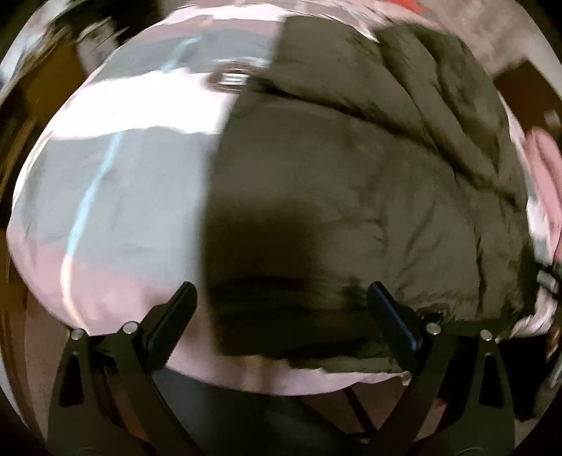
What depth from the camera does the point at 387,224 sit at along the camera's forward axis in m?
0.155

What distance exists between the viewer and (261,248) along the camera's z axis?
0.141 meters

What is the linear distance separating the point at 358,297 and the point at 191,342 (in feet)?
0.397

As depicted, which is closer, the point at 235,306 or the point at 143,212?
the point at 235,306

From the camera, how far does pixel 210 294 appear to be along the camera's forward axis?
0.136 metres

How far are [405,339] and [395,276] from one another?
0.090 meters

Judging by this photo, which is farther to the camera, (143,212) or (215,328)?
(143,212)

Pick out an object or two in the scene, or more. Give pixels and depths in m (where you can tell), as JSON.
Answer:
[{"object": "large olive-green padded jacket", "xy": [351, 168], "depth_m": 0.166}, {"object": "pink cloth", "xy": [544, 168]}]

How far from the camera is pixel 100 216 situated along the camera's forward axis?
0.146 m

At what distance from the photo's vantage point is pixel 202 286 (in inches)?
5.52

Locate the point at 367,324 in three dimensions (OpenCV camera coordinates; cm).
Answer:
(5.8, 6.8, 12.6)

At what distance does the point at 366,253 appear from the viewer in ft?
0.469

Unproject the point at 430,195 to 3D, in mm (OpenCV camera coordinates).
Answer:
(148, -28, 177)

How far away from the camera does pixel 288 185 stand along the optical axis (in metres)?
0.152

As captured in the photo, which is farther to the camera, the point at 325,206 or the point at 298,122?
the point at 298,122

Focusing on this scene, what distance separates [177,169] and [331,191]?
5.14 inches

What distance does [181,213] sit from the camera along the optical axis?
159mm

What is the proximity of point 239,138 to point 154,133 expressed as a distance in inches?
3.88
